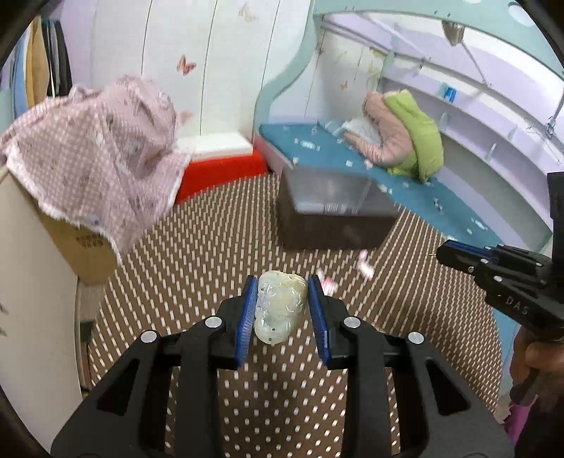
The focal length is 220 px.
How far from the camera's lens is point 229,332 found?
76mm

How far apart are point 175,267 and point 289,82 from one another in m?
1.518

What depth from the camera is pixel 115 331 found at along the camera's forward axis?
0.474 feet

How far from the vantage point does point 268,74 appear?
3.931 ft

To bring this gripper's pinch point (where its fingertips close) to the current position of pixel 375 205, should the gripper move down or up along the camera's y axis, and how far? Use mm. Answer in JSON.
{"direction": "up", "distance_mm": 61}

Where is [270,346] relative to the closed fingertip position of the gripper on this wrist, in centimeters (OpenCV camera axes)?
(-1.1, 7.4, 4.5)

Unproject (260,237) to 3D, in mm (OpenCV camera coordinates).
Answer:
(-28, 13, 275)

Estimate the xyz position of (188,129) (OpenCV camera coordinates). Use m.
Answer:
(-0.623, -0.646, 1.230)

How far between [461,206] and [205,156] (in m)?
1.742

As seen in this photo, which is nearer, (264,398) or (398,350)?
(398,350)

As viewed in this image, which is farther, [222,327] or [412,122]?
[412,122]

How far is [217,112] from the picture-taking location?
4.099 ft

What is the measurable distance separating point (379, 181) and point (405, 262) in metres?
0.959

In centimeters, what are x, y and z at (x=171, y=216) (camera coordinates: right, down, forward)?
(-15.5, -1.4, 27.4)

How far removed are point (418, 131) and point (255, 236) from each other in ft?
4.370

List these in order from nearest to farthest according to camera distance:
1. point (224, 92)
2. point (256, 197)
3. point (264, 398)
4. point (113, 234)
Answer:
point (264, 398) → point (256, 197) → point (113, 234) → point (224, 92)

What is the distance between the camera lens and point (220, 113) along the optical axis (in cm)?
126.6

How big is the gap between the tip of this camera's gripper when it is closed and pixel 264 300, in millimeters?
17

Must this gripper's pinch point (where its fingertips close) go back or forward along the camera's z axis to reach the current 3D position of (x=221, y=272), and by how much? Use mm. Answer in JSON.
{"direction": "forward", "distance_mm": 96}

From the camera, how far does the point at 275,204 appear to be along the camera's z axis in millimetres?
330

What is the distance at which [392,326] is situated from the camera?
202 millimetres

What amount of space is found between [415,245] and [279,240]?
23.2cm

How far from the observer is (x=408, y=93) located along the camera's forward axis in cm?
107.8

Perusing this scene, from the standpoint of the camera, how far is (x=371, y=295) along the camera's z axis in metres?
0.233

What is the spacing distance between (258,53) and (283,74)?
24.5cm

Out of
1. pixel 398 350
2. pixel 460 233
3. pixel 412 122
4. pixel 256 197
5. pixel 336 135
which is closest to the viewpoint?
pixel 398 350

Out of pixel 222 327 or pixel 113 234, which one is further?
pixel 113 234
